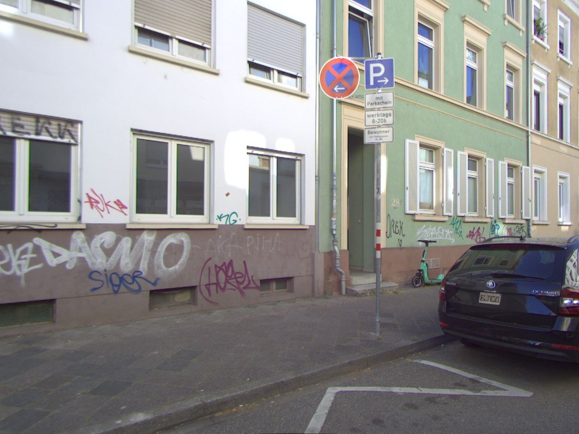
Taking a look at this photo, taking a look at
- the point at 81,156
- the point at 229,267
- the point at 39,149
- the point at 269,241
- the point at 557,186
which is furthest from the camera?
the point at 557,186

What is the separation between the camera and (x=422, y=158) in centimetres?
1014

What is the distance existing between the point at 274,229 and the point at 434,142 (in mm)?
5752

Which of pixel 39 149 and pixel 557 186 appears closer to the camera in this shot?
pixel 39 149

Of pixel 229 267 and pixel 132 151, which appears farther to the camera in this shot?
pixel 229 267

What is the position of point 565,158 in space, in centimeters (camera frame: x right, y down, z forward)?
(1224, -251, 1557)

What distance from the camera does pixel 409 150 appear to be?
9.30 metres

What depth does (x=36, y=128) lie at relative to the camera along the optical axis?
195 inches

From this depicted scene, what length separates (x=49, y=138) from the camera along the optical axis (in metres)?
5.03

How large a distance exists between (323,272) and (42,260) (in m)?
4.93

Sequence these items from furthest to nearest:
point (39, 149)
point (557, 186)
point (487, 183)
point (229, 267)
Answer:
point (557, 186)
point (487, 183)
point (39, 149)
point (229, 267)

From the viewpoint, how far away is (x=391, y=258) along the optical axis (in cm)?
885

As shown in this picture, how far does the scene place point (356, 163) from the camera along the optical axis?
950cm

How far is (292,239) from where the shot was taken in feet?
23.7

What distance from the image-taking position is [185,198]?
10.3 metres

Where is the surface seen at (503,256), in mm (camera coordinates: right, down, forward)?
(2412, 435, 3966)

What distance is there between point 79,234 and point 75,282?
2.10ft

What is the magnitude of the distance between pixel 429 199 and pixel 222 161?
6518 millimetres

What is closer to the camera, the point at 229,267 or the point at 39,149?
the point at 229,267

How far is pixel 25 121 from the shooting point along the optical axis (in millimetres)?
4875

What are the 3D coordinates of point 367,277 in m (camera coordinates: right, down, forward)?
(1.83, 1.36, 8.29)

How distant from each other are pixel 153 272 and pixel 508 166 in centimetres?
1291

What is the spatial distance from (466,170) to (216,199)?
8.64 metres
